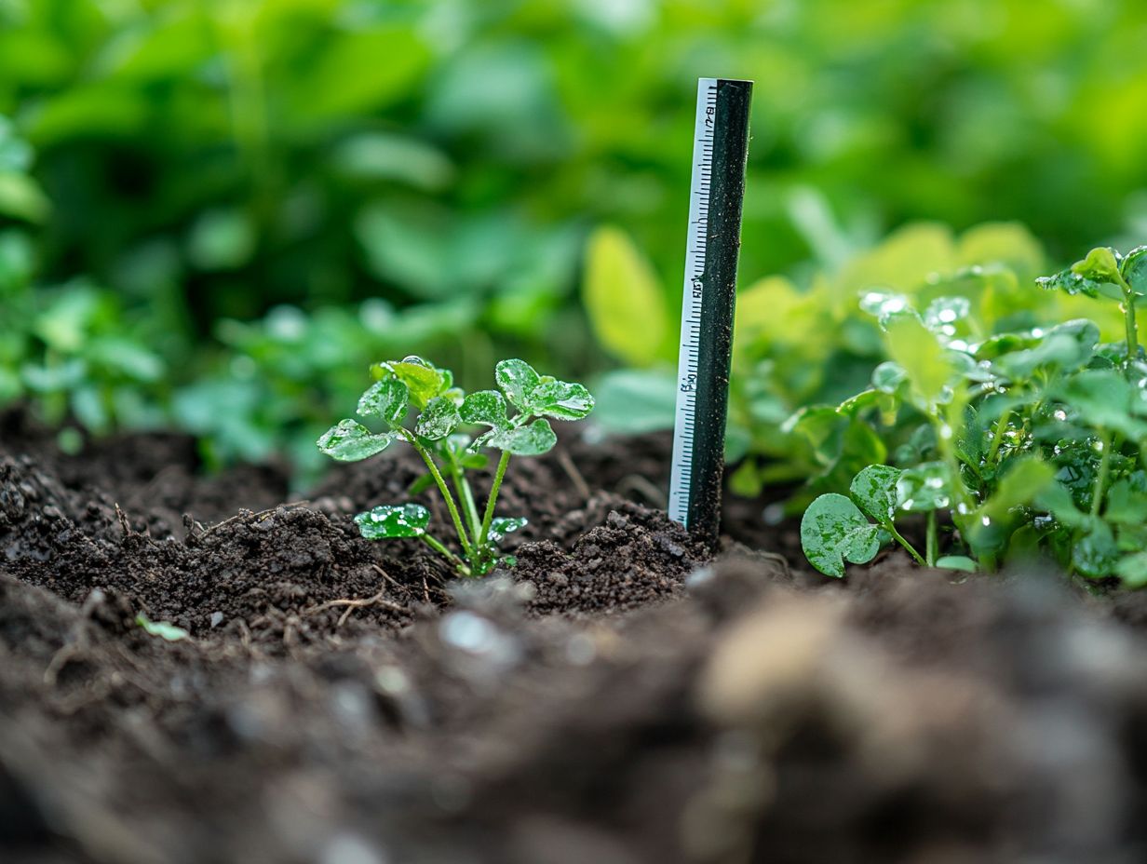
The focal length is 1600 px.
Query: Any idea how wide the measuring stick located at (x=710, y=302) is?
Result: 1.4 cm.
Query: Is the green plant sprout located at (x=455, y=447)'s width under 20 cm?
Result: Yes.
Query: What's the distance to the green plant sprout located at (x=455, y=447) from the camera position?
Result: 46.8 cm.
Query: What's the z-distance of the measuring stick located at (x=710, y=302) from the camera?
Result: 46.5 cm.
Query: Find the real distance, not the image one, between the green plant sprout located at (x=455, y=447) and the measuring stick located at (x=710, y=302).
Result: 8.5 cm.
